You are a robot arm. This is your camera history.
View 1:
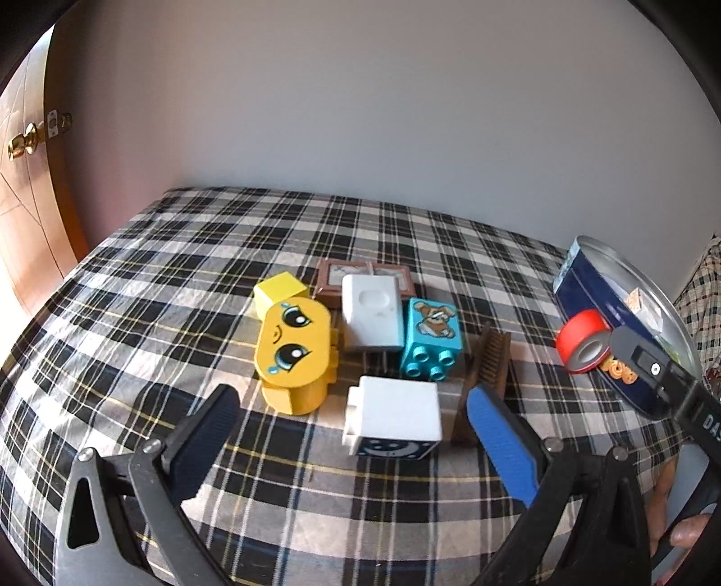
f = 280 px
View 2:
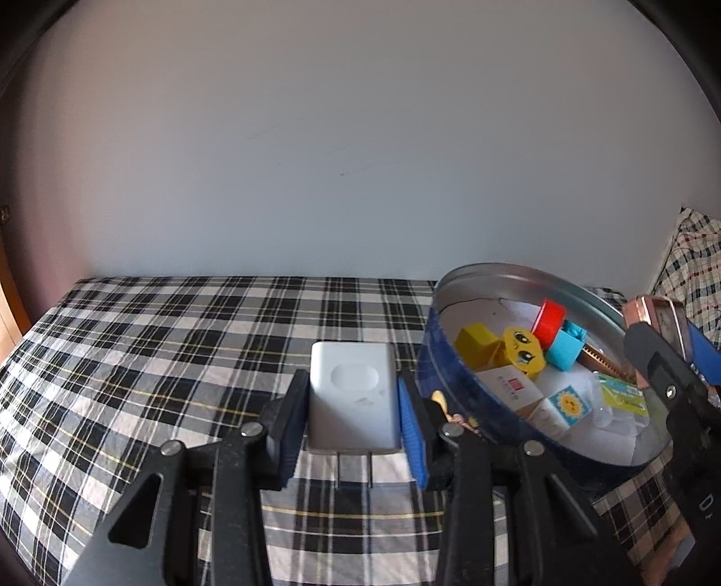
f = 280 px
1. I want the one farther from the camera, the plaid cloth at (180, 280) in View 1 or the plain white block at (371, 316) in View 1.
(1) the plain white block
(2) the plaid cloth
(2) the plaid cloth
